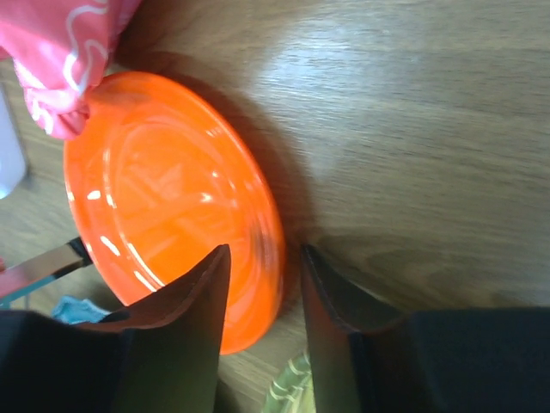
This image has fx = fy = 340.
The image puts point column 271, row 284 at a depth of 0.148 meters.
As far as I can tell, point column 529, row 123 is 0.097 meters from the camera.
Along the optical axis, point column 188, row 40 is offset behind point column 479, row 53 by 0.048 meters.
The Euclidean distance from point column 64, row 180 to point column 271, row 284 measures 0.184 meters.
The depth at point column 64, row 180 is 0.239 meters.
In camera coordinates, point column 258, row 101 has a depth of 0.138 meters.
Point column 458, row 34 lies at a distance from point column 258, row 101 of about 0.074 meters.
